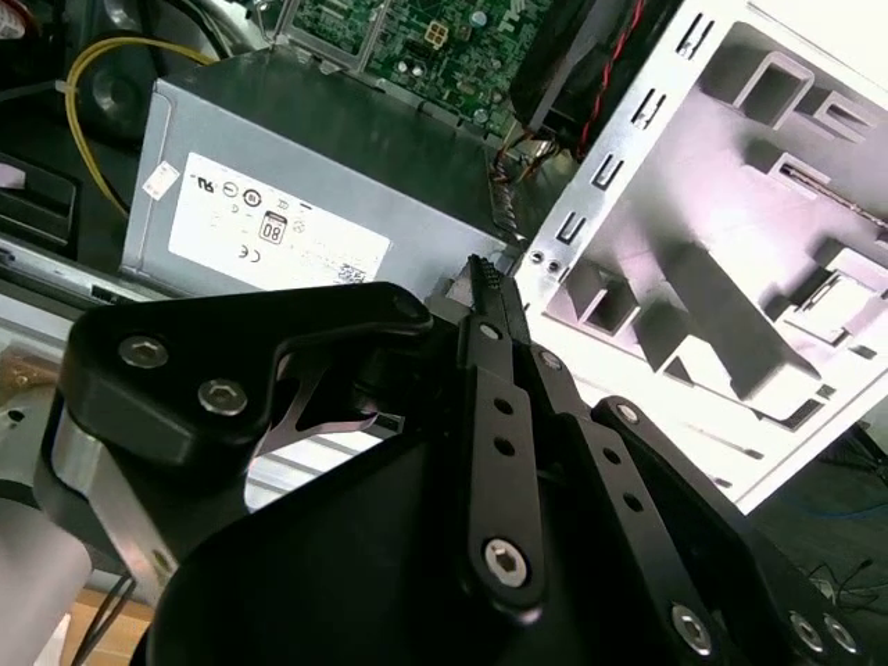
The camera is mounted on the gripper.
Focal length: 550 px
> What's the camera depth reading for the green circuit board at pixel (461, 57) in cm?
30.2 cm.
